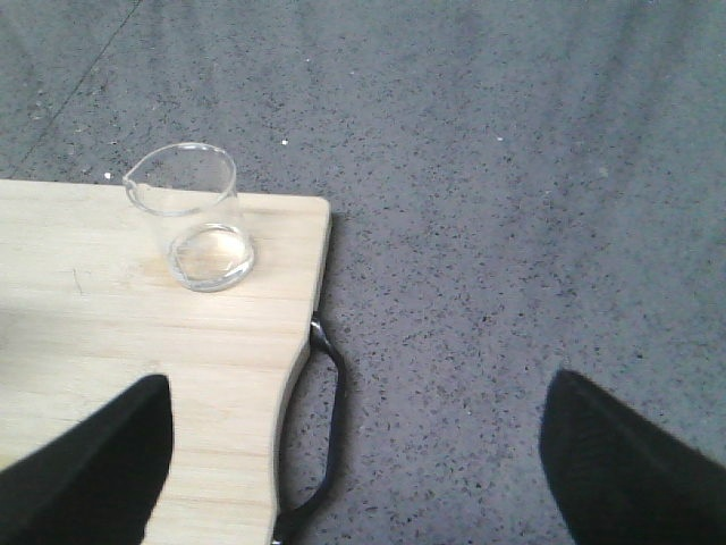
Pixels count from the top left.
Ignoring sideways offset, the black handle strap at 288,522 is ahead of the fingertips along the gripper's axis by seven centimetres.
To center on the black handle strap at 288,522, the arm must translate left.
In the eye-in-hand camera, the up/down gap between the gripper's aim and the black handle strap at 288,522 is ten centimetres down.
